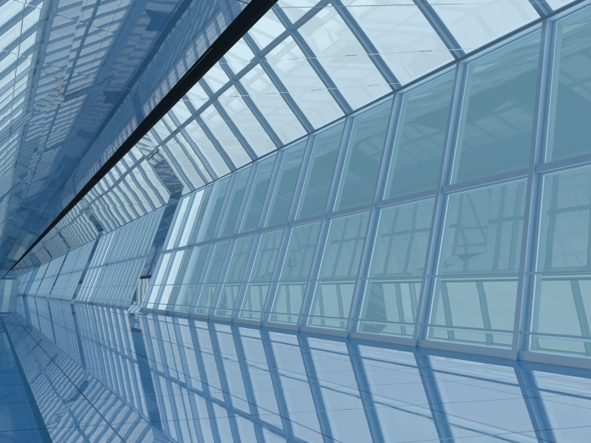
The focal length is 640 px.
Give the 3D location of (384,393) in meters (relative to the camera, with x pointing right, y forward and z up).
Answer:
(0.65, 5.33, -1.22)

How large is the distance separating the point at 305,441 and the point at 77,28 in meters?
6.12

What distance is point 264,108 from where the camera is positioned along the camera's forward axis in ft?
39.3

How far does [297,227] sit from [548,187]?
888 inches

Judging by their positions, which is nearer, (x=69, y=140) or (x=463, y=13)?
(x=463, y=13)

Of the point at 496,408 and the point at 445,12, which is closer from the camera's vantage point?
the point at 496,408

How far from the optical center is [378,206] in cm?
1211

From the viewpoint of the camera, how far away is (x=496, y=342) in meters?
44.8

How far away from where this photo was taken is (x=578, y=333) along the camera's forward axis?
48.4 metres

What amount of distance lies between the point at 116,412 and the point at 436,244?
6.77 meters

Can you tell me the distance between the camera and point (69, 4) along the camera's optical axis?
23.5 feet

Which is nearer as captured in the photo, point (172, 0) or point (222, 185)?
point (172, 0)

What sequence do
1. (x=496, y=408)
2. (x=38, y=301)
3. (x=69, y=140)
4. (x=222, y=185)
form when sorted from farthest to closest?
(x=38, y=301), (x=222, y=185), (x=69, y=140), (x=496, y=408)

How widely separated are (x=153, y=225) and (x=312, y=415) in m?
47.9

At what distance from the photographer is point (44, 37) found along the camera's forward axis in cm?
830

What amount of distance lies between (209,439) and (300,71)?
6829 millimetres

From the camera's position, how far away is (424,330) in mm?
9985

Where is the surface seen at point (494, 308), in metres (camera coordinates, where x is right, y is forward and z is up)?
(12.80, 45.01, -5.28)

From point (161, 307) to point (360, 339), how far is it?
1291 cm

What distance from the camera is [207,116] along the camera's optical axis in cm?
1173

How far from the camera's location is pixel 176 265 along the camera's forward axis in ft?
76.4

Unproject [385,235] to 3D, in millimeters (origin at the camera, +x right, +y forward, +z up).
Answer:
(5351, 40139, -696)

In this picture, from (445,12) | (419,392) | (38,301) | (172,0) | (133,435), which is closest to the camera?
(133,435)
